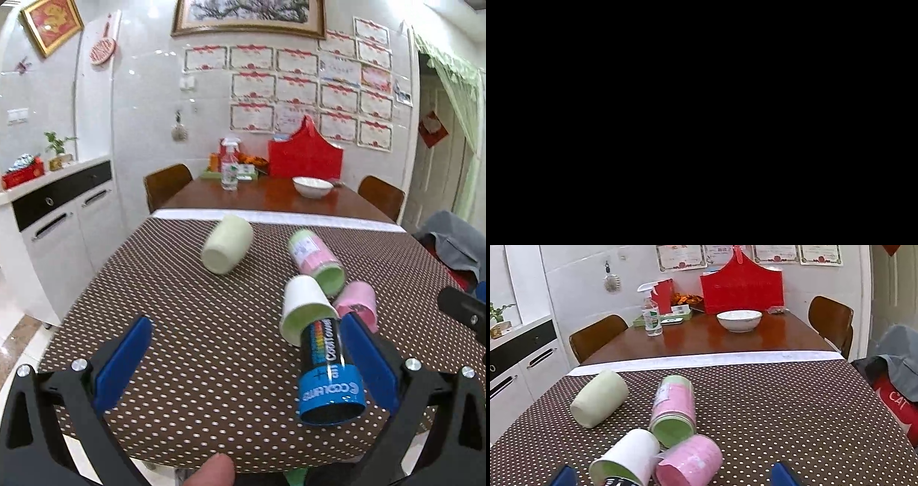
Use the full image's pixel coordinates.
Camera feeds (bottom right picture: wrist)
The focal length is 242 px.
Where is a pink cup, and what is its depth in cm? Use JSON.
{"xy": [689, 470], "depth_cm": 24.7}
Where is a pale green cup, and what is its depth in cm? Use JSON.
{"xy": [599, 399], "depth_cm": 42.3}
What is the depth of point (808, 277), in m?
1.10
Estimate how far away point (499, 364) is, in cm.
107.7
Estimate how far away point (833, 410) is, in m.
0.36
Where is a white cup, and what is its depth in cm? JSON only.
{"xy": [628, 458], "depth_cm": 26.6}
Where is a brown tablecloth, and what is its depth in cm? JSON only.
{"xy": [765, 466], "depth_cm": 29.4}
